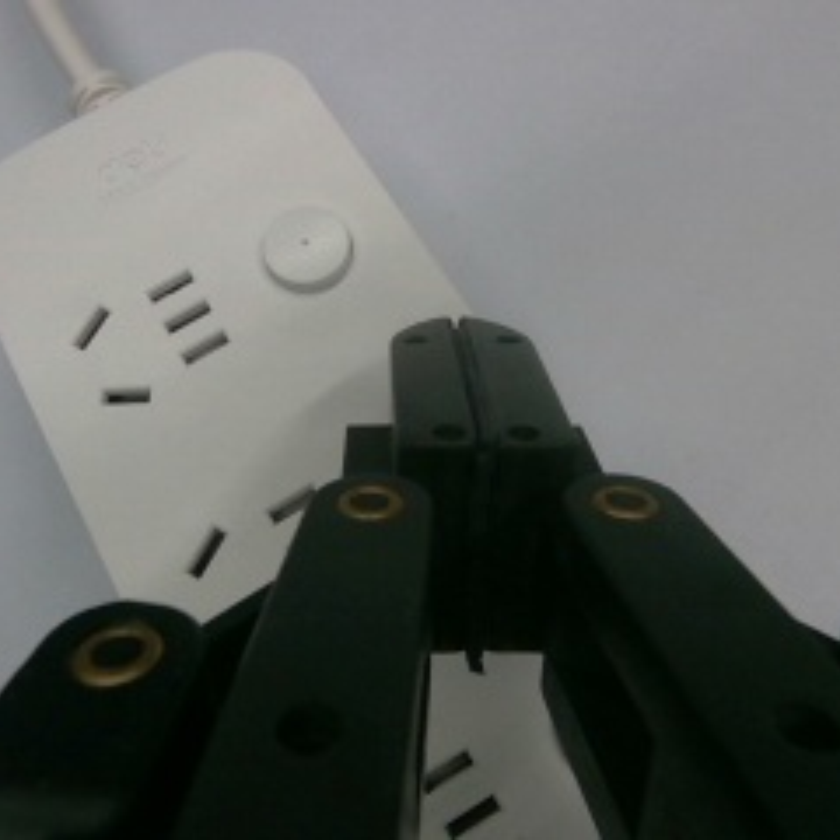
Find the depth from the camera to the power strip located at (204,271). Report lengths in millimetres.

127 millimetres.

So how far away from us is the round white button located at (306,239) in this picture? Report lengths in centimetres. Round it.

13 centimetres.

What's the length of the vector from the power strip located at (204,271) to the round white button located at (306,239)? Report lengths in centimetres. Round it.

2 centimetres.

